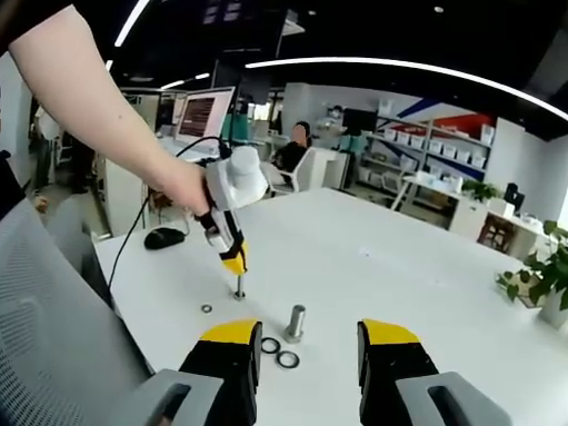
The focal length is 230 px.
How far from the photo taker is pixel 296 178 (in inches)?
102.89

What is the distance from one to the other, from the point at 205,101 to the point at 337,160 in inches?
136.91

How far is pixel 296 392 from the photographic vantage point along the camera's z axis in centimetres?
24.2

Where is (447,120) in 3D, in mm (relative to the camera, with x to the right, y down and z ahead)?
(3511, -2053, 3912)

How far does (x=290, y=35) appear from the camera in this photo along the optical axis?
3.29 meters

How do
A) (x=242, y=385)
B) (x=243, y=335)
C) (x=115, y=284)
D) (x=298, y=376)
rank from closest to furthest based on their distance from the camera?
1. (x=242, y=385)
2. (x=243, y=335)
3. (x=298, y=376)
4. (x=115, y=284)

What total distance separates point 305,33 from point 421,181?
3.13m

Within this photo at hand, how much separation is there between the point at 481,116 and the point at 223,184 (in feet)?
18.50

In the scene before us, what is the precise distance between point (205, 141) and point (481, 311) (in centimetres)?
101.4

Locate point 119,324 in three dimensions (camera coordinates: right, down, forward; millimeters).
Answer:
(-281, 183, 290)

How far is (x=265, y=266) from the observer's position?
52.5cm

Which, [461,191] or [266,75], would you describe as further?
[461,191]

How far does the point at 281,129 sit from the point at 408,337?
622.3cm

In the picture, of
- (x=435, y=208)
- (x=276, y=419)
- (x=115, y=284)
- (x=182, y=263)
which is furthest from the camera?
(x=435, y=208)

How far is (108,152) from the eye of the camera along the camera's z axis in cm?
21.8

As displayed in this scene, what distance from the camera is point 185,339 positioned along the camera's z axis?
11.64 inches

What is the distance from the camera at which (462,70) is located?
250.8 centimetres

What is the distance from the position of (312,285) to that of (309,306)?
2.77 inches

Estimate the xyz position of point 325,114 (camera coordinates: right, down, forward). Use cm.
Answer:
(102.2, -253.6, 556.2)

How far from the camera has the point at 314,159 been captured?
3.62 meters

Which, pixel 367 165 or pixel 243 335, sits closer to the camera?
pixel 243 335

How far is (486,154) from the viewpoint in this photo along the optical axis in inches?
132.49

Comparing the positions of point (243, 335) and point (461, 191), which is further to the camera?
point (461, 191)
